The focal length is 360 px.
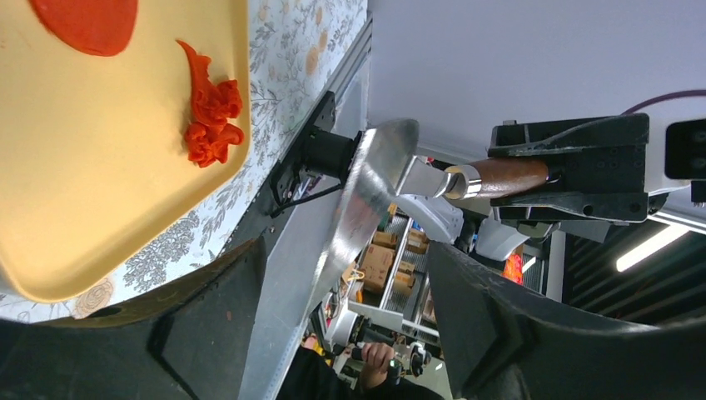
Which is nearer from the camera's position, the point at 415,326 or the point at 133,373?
the point at 133,373

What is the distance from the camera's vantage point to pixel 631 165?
0.791 ft

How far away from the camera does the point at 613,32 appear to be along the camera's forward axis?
56.2 centimetres

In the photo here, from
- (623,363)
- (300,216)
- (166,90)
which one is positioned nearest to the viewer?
(623,363)

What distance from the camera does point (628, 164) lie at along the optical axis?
24.1 centimetres

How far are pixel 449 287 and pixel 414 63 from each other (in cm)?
69.0

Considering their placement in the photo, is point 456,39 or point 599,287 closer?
point 456,39

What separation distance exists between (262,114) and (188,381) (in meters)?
0.35

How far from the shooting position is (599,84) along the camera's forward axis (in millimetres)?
634

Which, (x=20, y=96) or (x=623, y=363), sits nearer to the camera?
(x=623, y=363)

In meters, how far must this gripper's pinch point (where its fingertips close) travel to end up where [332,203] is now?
0.64

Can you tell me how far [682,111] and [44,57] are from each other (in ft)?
2.81

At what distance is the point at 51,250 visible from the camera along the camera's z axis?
20.4 cm

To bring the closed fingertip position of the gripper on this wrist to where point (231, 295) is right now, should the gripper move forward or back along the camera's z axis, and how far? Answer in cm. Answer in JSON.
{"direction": "back", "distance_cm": 4.5}

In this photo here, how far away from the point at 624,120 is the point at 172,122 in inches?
12.66

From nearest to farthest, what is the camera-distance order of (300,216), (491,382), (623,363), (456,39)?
1. (623,363)
2. (491,382)
3. (300,216)
4. (456,39)

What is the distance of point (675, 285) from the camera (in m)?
2.71

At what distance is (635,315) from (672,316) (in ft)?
1.09

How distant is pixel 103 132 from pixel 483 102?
2.298 ft

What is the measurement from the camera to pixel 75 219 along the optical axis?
0.21 meters

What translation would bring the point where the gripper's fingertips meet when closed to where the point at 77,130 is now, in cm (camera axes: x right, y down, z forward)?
(-15.4, -6.0, 4.9)

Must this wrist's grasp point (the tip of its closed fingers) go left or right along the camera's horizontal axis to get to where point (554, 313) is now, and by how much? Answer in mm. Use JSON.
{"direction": "right", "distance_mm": 43}

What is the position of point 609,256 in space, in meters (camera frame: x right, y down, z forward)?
(2.502, 0.515, 3.487)

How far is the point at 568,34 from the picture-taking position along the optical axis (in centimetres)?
58.7

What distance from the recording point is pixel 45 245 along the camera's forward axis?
0.20m

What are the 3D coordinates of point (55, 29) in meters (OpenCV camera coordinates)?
(-0.145, -0.084, 0.172)

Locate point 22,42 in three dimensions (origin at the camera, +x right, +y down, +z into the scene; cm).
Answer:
(-15.3, -7.4, 16.3)
